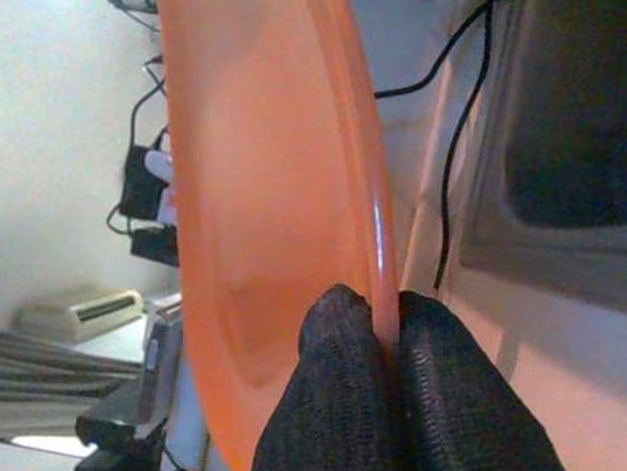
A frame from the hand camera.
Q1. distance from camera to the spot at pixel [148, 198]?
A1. Roughly 0.557 m.

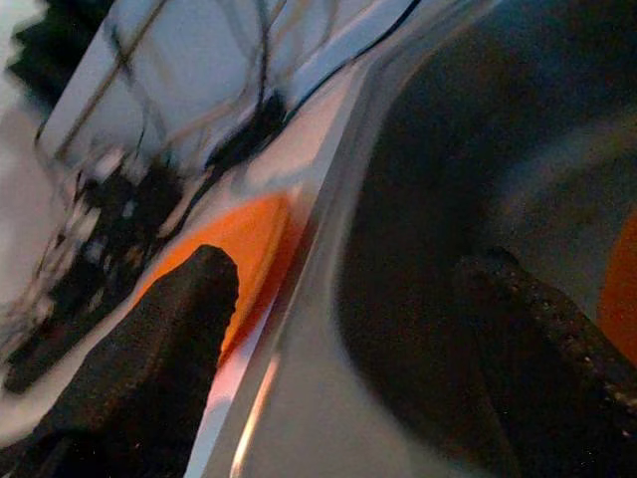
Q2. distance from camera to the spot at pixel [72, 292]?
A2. Roughly 0.486 m.

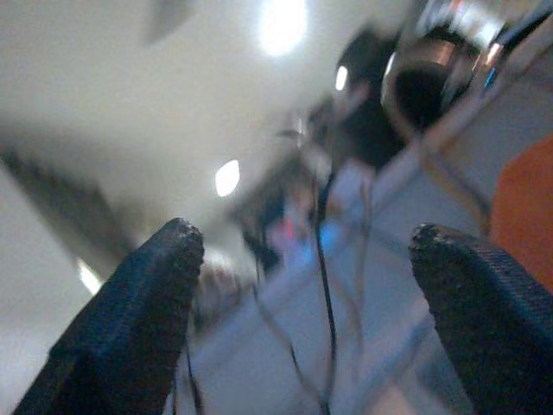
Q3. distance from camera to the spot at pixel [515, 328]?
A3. Roughly 0.064 m.

